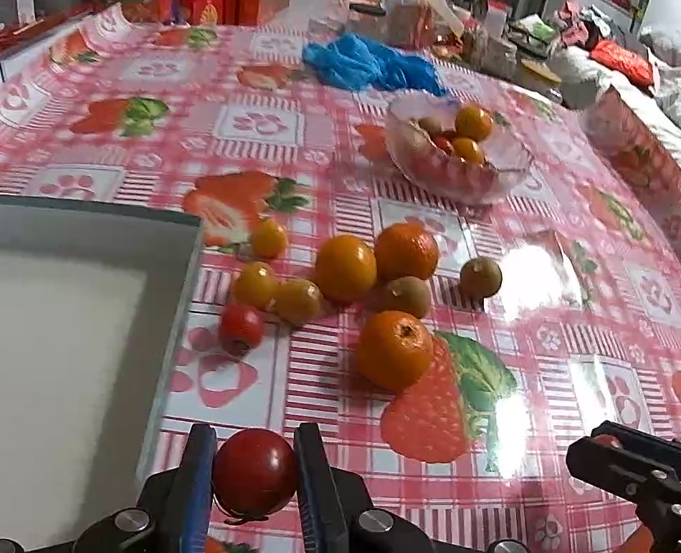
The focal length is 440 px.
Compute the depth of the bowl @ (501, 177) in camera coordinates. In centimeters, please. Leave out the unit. 30.4
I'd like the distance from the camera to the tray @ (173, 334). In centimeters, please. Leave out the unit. 17.1
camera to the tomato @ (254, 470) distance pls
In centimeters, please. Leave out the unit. 10.0
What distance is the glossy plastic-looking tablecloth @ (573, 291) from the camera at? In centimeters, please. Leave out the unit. 30.7
